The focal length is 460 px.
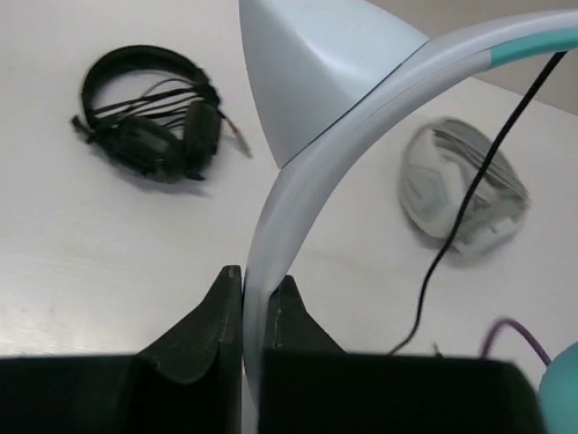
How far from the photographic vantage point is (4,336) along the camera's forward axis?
0.427 m

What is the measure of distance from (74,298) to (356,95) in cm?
44.1

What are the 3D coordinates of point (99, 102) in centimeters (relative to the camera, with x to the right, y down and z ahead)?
(-22.8, -13.8, 54.5)

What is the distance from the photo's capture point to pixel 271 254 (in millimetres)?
118

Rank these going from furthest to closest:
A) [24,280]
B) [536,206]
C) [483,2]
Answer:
[536,206] > [483,2] > [24,280]

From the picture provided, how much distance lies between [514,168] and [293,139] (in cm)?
74.8

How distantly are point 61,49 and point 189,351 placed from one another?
1.972 feet

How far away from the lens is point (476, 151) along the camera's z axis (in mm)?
652

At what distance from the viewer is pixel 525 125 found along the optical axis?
81.3cm

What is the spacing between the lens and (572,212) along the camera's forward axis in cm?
77.0

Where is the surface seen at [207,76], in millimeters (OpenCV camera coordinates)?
(-103, -176, 575)

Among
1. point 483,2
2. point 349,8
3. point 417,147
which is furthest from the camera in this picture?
point 483,2

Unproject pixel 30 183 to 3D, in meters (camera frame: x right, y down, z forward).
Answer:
(-0.284, -0.037, 0.490)

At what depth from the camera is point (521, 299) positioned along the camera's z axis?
2.167 ft

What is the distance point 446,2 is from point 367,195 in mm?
317

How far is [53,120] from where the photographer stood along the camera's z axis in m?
0.526

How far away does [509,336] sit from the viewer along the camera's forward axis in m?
0.628

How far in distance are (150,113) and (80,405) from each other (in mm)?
531

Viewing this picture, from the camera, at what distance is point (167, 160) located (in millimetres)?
492

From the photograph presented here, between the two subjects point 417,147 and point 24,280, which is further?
point 417,147

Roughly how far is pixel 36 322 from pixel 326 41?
44.6 centimetres

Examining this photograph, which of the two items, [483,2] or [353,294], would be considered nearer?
[353,294]

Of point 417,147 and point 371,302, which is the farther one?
point 417,147
